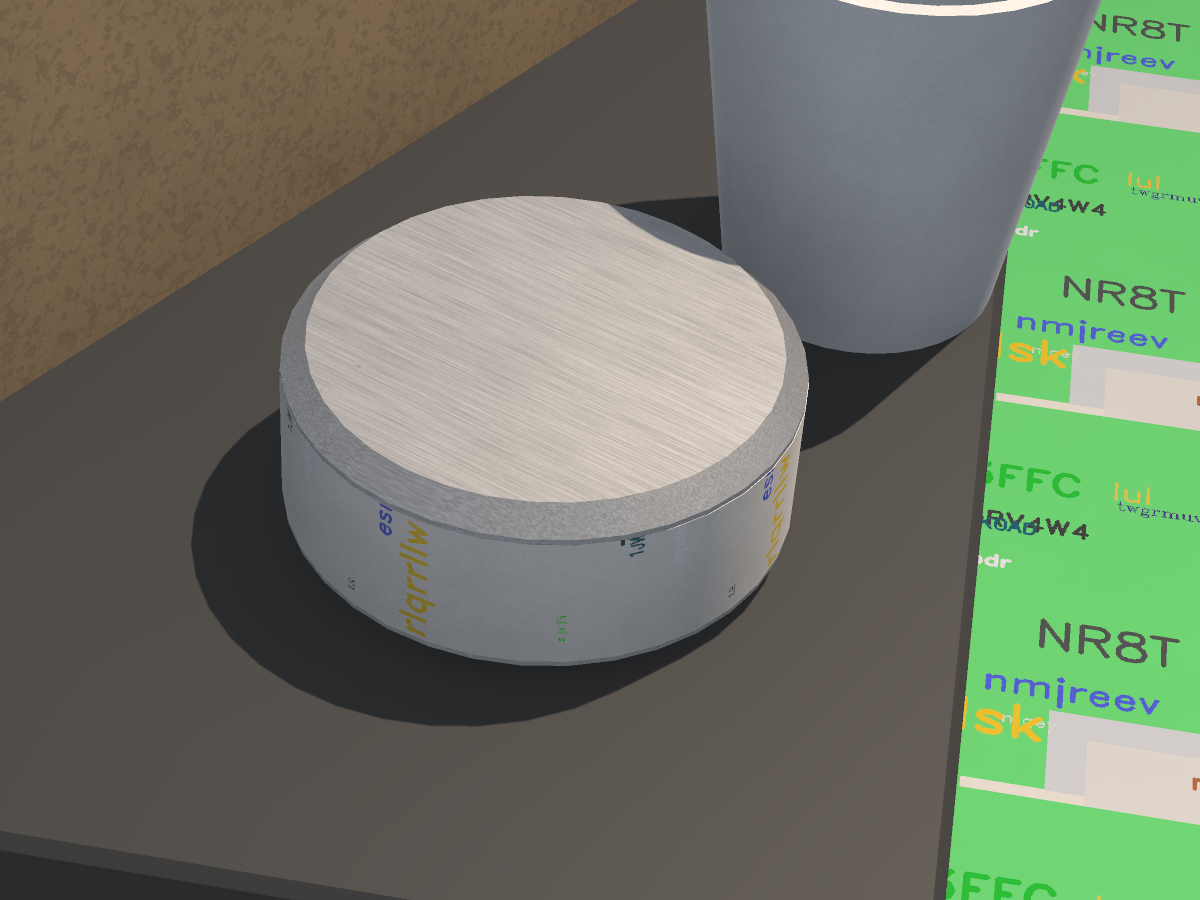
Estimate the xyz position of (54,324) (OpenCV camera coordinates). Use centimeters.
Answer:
(-9.4, -2.2, 49.0)

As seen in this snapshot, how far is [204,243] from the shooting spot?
513 mm

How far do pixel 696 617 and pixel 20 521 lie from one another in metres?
0.11

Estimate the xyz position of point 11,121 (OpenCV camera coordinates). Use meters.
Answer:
(-0.095, -0.053, 0.457)

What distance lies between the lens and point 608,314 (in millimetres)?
459

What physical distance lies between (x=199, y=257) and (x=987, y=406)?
0.474 feet

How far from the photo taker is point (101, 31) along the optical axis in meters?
0.46

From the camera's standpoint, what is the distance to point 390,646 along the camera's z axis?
44.9cm

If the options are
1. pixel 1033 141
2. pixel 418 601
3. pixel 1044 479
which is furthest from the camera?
pixel 1044 479

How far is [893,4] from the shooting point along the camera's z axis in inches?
17.81

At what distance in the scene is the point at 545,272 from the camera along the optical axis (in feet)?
1.53

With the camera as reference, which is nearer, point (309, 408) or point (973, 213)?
point (309, 408)

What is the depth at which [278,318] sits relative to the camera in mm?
509

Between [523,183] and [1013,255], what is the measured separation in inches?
49.15

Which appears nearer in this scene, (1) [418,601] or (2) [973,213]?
(1) [418,601]

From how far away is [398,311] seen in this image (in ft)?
1.50

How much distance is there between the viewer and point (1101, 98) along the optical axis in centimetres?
189.6

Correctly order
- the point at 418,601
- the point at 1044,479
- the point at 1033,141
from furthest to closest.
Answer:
the point at 1044,479 > the point at 1033,141 > the point at 418,601

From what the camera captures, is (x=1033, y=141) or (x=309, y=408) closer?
(x=309, y=408)

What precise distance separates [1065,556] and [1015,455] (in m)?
0.08

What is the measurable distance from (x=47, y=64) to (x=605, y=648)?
0.428 ft

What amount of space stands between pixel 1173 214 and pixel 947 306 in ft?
4.38

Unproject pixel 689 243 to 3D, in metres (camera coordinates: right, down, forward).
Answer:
(0.015, -0.035, 0.474)
